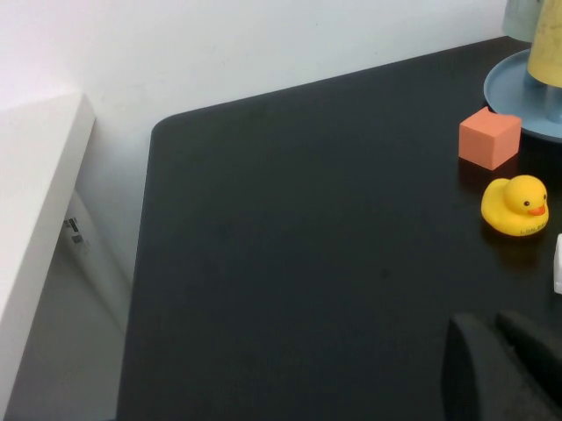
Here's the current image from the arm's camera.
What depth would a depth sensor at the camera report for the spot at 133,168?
30.9 inches

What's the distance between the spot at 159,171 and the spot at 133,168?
7.4 inches

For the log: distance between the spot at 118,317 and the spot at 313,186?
21.9 inches

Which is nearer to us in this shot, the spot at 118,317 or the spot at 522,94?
the spot at 522,94

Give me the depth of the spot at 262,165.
23.1 inches

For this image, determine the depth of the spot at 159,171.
24.2 inches

